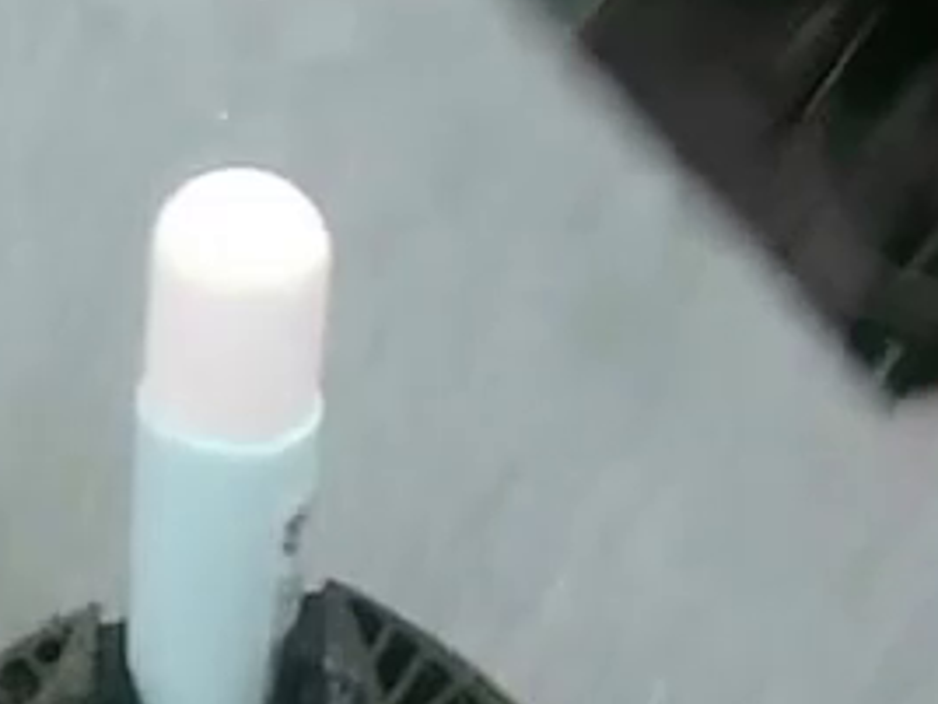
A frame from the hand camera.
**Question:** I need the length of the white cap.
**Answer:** 2.0 cm

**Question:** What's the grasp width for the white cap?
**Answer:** 1.3 cm

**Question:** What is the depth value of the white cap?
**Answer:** 11.3 cm

